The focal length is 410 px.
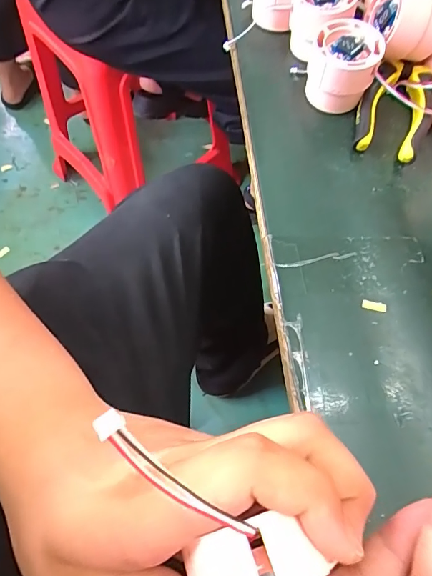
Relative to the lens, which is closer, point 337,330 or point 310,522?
point 310,522

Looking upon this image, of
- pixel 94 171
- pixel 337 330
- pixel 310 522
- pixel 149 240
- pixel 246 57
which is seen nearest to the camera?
pixel 310 522

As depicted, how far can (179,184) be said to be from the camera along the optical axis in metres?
0.516

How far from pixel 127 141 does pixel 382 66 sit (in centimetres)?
62.8

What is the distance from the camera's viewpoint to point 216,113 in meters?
0.819

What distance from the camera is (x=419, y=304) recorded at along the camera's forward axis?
275 millimetres

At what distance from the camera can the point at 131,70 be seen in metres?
0.694

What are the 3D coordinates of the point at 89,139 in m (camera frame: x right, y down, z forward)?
(-0.407, -0.478, 1.337)

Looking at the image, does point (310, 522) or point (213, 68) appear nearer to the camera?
point (310, 522)

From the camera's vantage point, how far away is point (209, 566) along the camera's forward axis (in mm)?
134

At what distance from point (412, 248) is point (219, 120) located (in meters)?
0.621

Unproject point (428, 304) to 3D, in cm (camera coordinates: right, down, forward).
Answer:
(14.1, 1.1, 27.5)

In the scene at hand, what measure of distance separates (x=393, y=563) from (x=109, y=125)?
34.56 inches

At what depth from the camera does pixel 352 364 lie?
26.0 centimetres

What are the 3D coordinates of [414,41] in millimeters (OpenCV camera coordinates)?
(155, -192, 324)

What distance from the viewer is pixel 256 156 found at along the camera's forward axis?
1.075 ft

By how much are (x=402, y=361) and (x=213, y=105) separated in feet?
2.264

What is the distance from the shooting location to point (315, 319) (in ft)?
0.888

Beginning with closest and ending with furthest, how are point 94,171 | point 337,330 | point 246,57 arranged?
point 337,330
point 246,57
point 94,171

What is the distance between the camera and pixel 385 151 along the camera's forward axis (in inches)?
13.11

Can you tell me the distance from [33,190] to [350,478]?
1315 millimetres

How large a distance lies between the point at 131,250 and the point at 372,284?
27.7 centimetres

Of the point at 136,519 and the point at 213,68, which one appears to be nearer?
the point at 136,519
